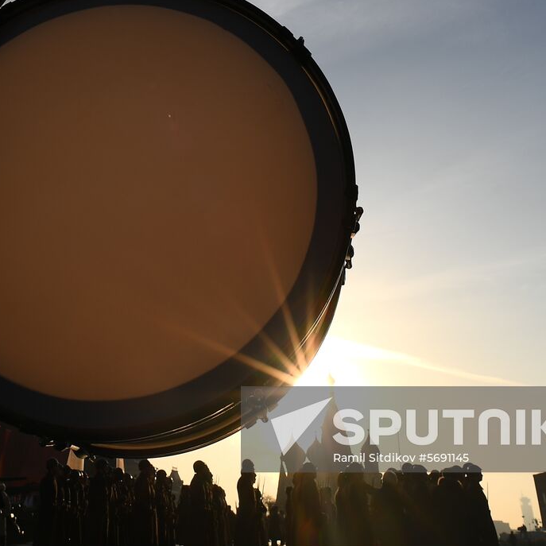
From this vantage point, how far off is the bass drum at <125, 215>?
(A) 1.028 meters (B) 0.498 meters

(A) 1.028 meters

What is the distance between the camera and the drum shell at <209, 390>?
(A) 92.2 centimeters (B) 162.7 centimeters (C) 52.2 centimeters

(A) 92.2 centimeters

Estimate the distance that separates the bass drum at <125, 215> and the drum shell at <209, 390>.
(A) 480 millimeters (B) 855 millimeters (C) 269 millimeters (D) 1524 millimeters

(C) 269 millimeters

